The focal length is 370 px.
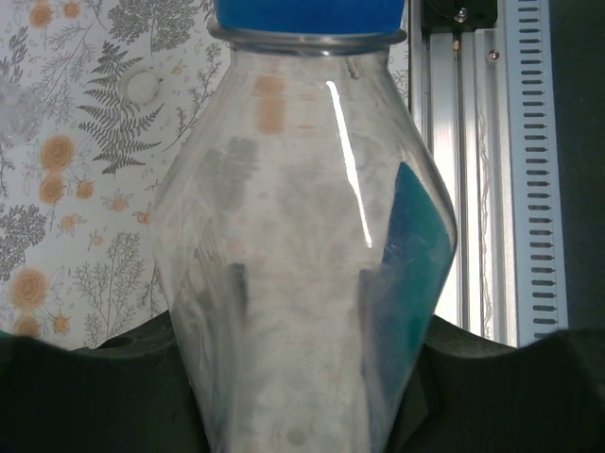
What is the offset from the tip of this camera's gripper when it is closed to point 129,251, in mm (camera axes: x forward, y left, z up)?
(222, 171, -6)

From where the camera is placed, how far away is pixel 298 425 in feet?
0.20

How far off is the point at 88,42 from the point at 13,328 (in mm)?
321

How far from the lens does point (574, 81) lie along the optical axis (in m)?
0.34

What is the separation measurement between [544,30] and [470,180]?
16.8cm

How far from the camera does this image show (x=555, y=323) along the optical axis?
31.4 cm

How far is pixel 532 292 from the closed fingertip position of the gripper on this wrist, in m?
0.27

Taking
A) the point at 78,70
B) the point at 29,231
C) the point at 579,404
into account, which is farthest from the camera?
the point at 78,70

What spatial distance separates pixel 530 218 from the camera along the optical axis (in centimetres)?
33.0

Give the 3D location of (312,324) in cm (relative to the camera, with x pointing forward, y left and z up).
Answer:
(5.7, -0.2, -1.5)

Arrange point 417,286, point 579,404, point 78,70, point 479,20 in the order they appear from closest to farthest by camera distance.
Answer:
point 579,404
point 417,286
point 479,20
point 78,70

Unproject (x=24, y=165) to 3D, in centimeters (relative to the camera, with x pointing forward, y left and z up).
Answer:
(40.2, 30.2, 6.8)

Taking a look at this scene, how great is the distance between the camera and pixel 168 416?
0.225 ft

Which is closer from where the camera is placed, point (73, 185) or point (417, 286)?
point (417, 286)

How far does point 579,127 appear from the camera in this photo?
1.106ft

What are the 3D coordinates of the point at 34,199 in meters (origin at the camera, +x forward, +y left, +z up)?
(0.394, 0.284, 0.030)

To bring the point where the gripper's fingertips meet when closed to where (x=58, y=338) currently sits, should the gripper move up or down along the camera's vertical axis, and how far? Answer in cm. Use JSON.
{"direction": "down", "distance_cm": 9.2}

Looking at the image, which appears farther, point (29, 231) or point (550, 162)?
point (29, 231)

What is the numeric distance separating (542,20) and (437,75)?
114mm

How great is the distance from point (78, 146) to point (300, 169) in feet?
1.39

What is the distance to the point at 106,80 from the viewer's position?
0.41 metres

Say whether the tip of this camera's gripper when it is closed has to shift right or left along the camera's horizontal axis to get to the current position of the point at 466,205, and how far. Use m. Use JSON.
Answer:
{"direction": "right", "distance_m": 0.153}

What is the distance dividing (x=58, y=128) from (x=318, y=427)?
0.46m

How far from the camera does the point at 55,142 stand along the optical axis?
1.319 ft

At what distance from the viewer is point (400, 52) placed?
1.210ft

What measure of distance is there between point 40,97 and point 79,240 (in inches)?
6.94

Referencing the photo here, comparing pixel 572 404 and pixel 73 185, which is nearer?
pixel 572 404
